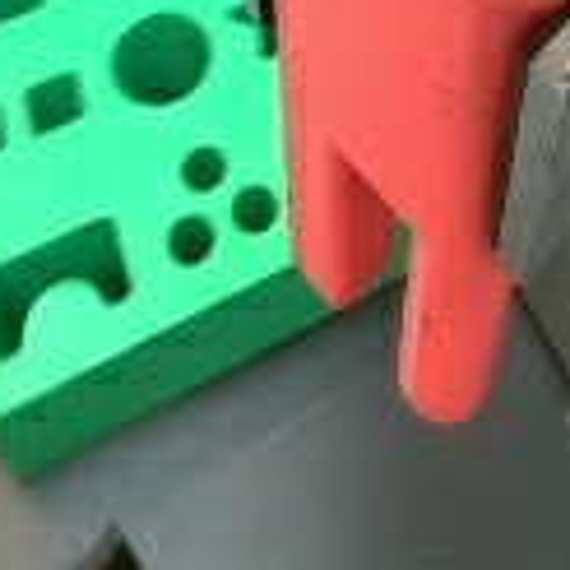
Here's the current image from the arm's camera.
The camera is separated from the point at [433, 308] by 152 mm.
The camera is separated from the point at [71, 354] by 322 mm.
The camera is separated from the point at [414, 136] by 126 mm.
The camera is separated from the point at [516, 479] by 337 mm.
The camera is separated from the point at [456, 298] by 146 mm.
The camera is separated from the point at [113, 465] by 354 mm.
